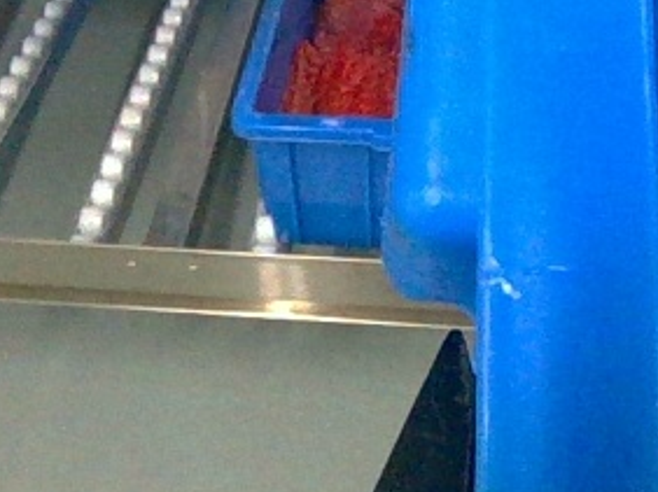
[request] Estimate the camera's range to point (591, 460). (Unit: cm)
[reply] 7.0 centimeters
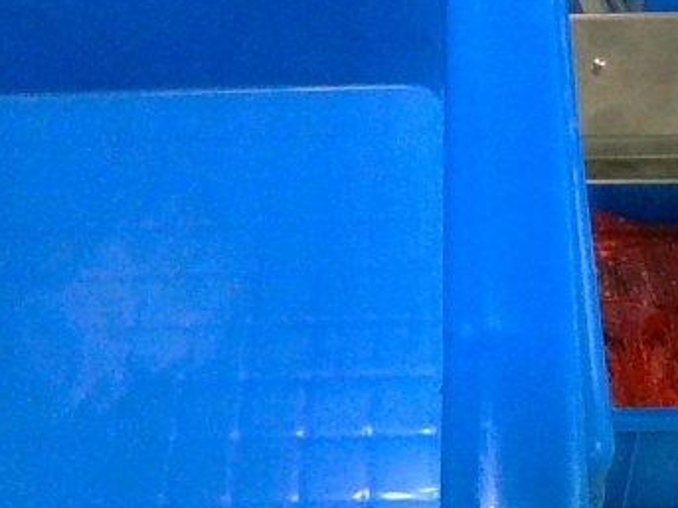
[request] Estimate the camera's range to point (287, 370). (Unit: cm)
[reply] 26.5 centimeters
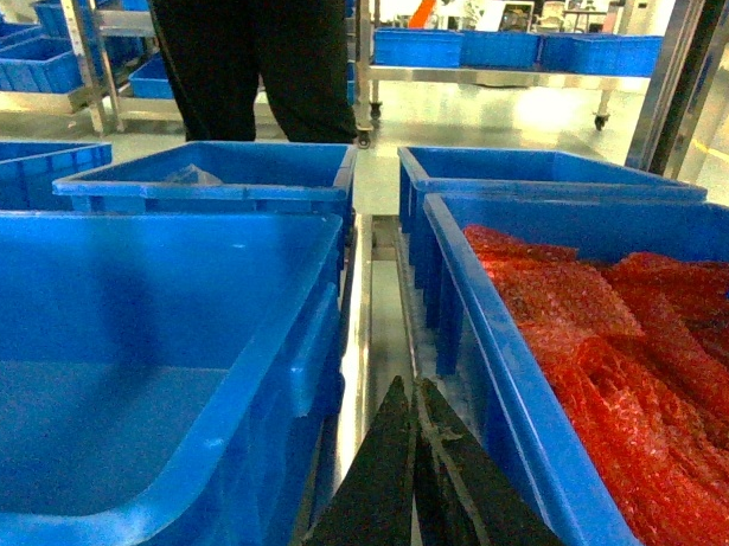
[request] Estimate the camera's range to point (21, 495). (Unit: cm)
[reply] 35.4 centimeters
